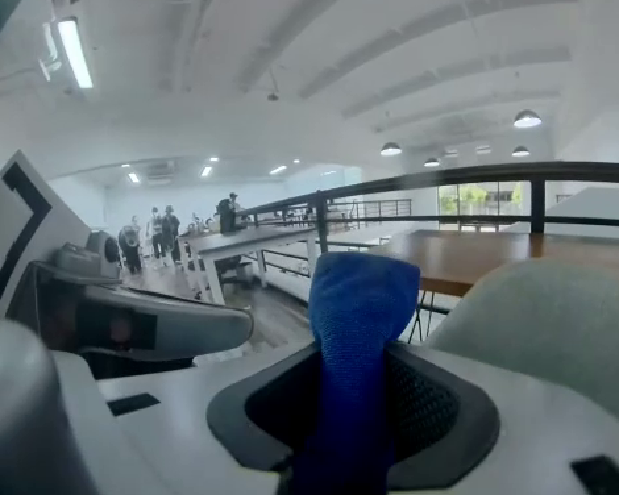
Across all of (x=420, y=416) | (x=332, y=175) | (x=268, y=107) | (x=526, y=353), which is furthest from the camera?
(x=332, y=175)

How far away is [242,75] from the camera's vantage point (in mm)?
2895

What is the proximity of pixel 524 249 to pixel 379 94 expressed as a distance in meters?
4.861

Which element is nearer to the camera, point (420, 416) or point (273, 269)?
point (420, 416)

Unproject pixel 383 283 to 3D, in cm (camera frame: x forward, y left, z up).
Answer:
(11.0, -4.3, -2.2)

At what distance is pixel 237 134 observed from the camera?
3531mm

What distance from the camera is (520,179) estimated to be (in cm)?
49.4

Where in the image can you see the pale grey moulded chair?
(564, 316)

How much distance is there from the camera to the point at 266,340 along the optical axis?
4.630 ft

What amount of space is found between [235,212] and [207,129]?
6.855 ft

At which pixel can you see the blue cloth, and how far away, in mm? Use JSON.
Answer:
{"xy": [353, 344], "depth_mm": 92}

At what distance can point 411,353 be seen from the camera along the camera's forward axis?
0.078 m

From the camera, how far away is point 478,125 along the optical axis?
11.036 ft

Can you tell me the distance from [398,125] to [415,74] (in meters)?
1.739

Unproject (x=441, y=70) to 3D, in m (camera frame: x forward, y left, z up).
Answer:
(2.477, -2.317, 3.443)

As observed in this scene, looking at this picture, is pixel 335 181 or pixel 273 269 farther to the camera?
pixel 335 181

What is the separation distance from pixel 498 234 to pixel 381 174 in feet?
18.984

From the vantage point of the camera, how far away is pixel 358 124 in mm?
4772

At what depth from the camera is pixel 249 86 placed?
125.07 inches
